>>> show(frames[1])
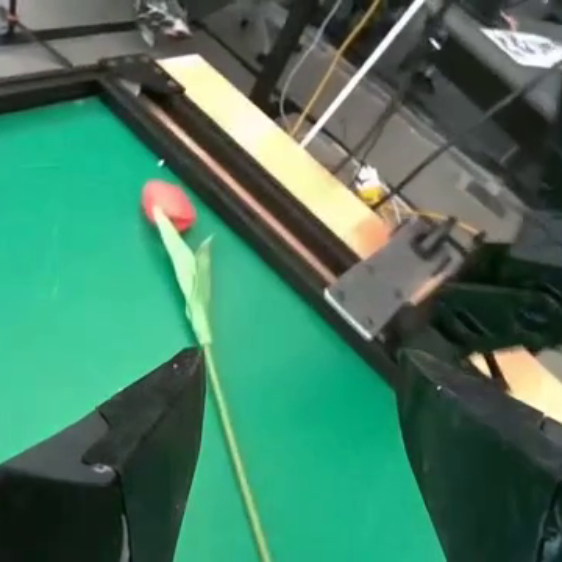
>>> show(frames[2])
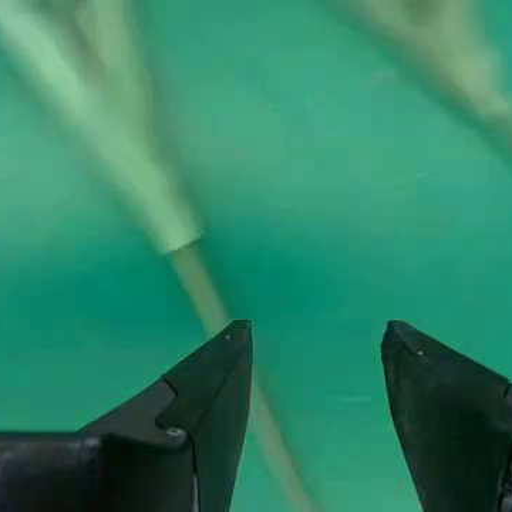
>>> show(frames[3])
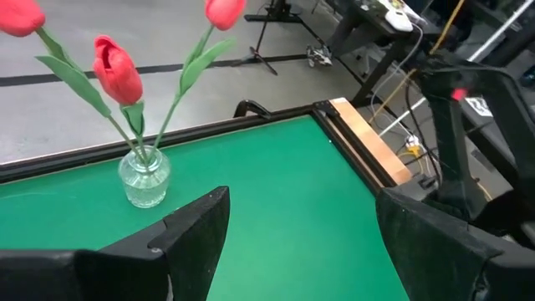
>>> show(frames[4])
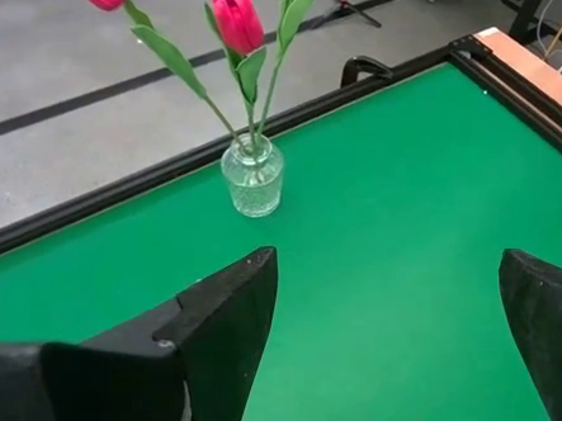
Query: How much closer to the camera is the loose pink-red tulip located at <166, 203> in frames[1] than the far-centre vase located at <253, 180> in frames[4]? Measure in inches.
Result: 3.1 in
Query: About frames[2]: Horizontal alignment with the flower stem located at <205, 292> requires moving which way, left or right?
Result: left
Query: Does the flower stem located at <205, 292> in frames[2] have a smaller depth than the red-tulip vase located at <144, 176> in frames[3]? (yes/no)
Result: yes
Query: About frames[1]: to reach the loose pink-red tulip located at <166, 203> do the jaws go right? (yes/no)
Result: no
